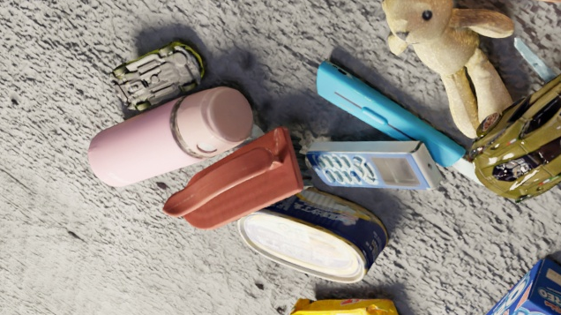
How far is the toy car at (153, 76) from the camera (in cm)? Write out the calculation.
Edges: (120, 92), (202, 57)
Real size across the line of sight ≈ 8.7 cm
Size in the image = √((202 - 120)² + (92 - 57)²) = 89 px
Focal length ≈ 810 px
Depth = focal length · real size / size in the image = 810 · 8.7 / 89 = 79.2 cm
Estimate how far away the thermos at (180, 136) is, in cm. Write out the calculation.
Edges: (89, 166), (252, 109)
Real size across the line of sight ≈ 17.4 cm
Size in the image = √((252 - 89)² + (166 - 109)²) = 173 px
Depth = focal length · real size / size in the image = 810 · 17.4 / 173 = 81.5 cm
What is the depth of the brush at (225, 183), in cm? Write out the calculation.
Edges: (165, 212), (293, 148)
Real size across the line of sight ≈ 13.5 cm
Size in the image = √((293 - 165)² + (212 - 148)²) = 143 px
Depth = focal length · real size / size in the image = 810 · 13.5 / 143 = 76.5 cm
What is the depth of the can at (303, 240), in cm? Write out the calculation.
Edges: (238, 219), (370, 269)
Real size across the line of sight ≈ 14.0 cm
Size in the image = √((370 - 238)² + (269 - 219)²) = 141 px
Depth = focal length · real size / size in the image = 810 · 14.0 / 141 = 80.4 cm
